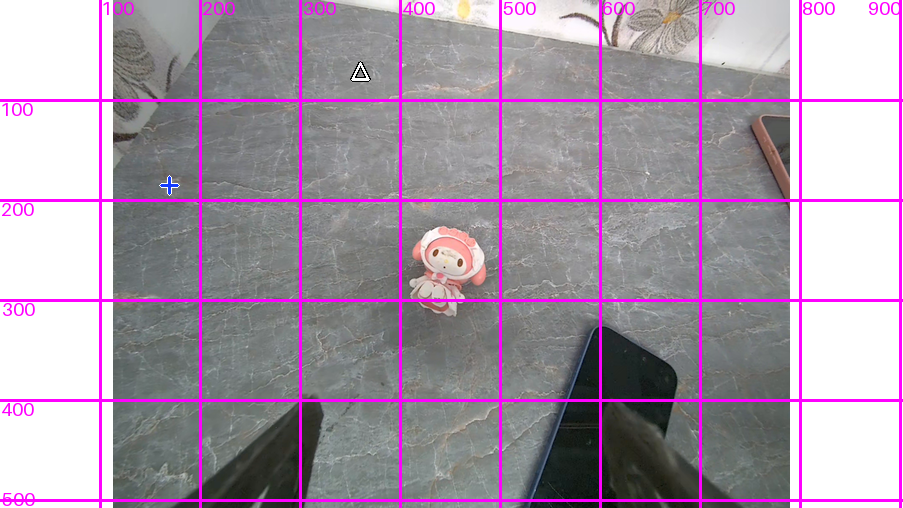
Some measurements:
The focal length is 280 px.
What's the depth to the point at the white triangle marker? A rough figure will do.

The range from the camera to the point at the white triangle marker is 33 centimeters.

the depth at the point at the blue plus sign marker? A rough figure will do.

Along the camera's viewing axis, the point at the blue plus sign marker is 26 centimeters out.

